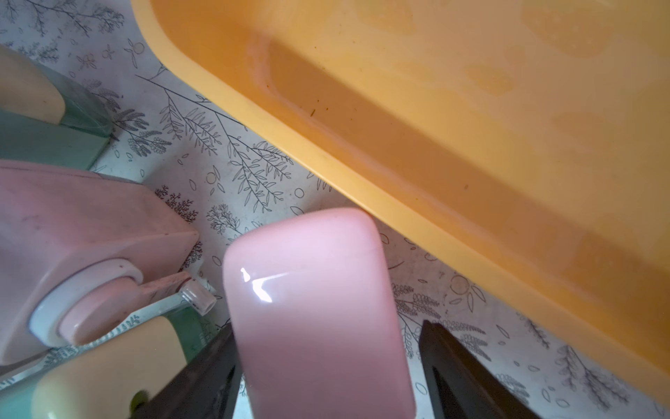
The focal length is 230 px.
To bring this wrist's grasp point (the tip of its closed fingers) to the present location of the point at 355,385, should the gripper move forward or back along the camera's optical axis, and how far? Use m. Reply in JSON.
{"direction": "back", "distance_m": 0.025}

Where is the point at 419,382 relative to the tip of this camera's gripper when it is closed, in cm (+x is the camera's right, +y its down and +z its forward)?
(5.2, 4.8, 4.4)

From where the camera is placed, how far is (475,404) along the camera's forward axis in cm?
6.1

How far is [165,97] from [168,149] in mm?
35

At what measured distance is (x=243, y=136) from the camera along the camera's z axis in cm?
15.9

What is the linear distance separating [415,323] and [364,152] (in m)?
0.102

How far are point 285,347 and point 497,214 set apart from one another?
133 millimetres

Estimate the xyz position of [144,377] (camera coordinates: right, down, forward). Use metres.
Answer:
(-0.081, 0.070, 0.102)

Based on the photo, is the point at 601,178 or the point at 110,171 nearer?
the point at 601,178

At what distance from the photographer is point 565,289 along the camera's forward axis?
5.14 inches

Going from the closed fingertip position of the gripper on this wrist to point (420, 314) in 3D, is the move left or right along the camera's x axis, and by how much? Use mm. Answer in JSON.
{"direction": "right", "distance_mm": 53}

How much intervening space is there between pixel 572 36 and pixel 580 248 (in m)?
0.113

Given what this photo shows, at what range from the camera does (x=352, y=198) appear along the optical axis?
7.6 centimetres

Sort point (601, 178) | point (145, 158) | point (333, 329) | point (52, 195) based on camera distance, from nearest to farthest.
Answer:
point (333, 329) → point (52, 195) → point (601, 178) → point (145, 158)

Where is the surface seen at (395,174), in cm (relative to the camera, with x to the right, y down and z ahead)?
(4.0, -1.8, 14.4)

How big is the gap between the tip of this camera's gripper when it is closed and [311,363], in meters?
0.026

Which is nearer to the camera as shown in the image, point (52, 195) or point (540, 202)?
point (52, 195)

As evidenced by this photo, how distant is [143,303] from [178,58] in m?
0.110

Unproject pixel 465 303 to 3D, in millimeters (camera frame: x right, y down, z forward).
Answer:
(79, 54, 138)

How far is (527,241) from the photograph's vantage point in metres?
0.135

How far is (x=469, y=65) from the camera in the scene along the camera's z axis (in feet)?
0.463

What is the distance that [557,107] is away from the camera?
0.135 metres

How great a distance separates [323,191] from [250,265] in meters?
0.084

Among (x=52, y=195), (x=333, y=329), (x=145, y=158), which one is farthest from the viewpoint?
(x=145, y=158)

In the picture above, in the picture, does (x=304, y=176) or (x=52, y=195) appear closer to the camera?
(x=52, y=195)

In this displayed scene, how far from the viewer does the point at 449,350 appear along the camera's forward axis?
0.076 metres

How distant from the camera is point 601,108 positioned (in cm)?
13.2
